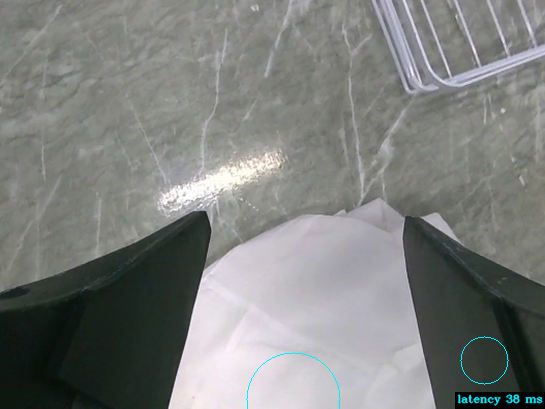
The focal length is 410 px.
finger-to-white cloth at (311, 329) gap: 8.1 inches
